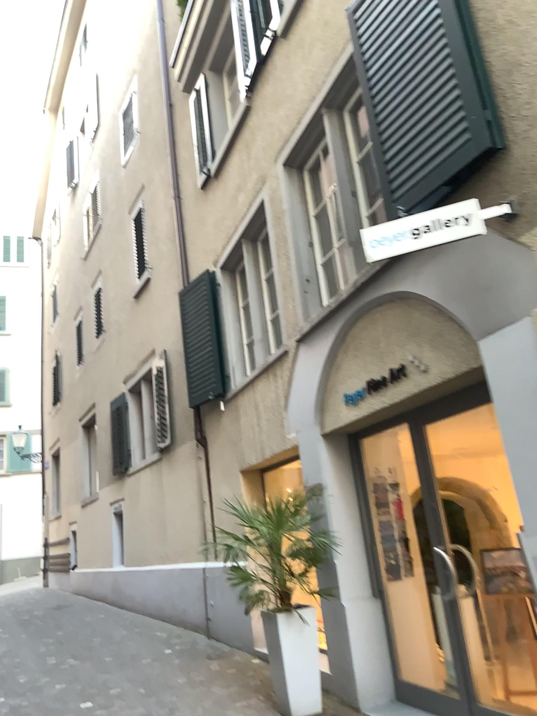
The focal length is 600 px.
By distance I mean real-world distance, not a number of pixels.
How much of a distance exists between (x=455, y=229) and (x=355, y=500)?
8.15ft

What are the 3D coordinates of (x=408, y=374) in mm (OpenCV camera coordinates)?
(865, 117, 3732)

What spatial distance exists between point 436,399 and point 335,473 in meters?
1.24

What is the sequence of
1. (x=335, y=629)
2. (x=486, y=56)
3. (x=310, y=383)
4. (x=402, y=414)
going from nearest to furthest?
(x=486, y=56)
(x=402, y=414)
(x=335, y=629)
(x=310, y=383)

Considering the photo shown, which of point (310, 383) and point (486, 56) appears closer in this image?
point (486, 56)

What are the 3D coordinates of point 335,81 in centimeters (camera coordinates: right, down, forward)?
(53, -219, 477)

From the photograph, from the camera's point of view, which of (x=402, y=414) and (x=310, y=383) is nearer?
(x=402, y=414)

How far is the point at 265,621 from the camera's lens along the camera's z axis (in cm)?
430

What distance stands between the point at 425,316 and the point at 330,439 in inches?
57.7

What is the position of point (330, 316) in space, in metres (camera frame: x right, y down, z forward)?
(0.47, -0.31, 4.63)

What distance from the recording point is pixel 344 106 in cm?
480

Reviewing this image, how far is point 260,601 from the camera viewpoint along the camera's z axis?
4.42m

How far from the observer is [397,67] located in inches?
135

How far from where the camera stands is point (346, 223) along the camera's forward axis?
4.78 meters

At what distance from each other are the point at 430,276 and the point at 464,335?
436 millimetres

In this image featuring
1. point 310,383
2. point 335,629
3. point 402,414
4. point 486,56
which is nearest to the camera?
point 486,56

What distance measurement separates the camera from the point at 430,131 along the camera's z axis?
10.4 feet

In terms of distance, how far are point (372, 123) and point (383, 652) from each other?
12.2ft

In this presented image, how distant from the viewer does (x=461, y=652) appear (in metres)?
3.64

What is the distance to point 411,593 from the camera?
4629 millimetres

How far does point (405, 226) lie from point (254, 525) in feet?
8.31

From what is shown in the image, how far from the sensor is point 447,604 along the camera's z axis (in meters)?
3.74
